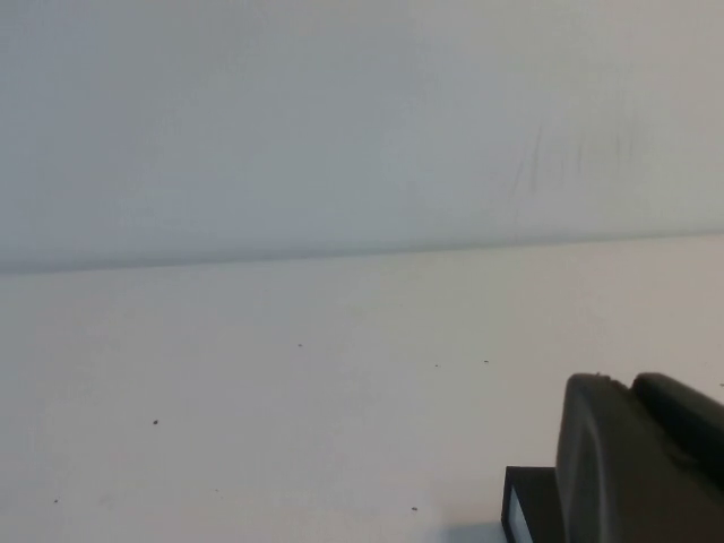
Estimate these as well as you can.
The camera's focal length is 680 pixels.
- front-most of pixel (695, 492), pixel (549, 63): Pixel (695, 492)
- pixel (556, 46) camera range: 75.5 cm
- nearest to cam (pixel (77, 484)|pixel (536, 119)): Pixel (77, 484)
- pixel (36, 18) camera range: 69.2 cm
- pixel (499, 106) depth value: 78.2 cm
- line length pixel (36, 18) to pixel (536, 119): 54.5 cm
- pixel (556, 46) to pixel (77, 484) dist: 63.7 cm
